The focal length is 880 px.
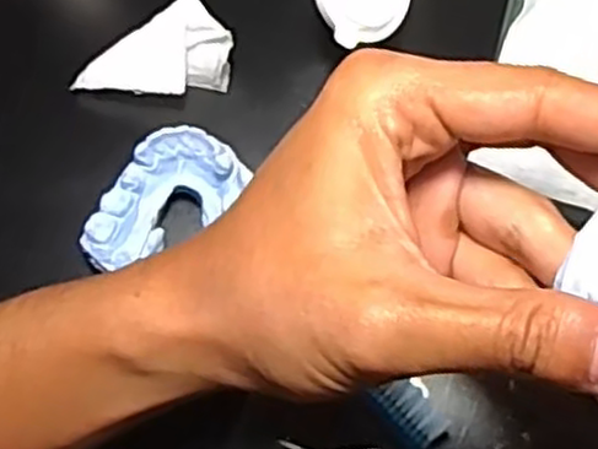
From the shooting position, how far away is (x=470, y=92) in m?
0.217

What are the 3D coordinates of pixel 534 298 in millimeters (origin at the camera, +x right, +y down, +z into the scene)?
(53, 17, 196)

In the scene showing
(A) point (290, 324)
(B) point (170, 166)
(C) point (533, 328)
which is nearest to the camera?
(C) point (533, 328)

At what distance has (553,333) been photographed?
0.627ft

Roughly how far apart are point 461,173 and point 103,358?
0.110m

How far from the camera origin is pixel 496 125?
0.718ft

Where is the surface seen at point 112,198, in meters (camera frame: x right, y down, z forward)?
(-0.068, -0.010, 0.324)

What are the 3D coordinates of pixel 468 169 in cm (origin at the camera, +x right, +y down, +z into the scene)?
(4.7, -1.5, 24.5)

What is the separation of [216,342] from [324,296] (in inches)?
1.48

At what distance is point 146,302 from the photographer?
236mm

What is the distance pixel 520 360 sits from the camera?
194 mm

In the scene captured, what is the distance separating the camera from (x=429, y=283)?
20.6cm

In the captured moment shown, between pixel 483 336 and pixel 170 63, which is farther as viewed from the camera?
pixel 170 63

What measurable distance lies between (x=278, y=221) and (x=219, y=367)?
43mm

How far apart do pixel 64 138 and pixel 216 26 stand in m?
0.078

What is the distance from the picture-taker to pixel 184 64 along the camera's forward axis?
339mm

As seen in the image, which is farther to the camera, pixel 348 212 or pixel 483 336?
pixel 348 212

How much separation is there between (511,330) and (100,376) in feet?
0.369

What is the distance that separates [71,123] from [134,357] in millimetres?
153

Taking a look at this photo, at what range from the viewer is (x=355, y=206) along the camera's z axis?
0.719ft

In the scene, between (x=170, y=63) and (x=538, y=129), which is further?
(x=170, y=63)

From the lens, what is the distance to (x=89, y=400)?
24.4 centimetres

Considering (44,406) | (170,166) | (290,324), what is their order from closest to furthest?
(290,324), (44,406), (170,166)
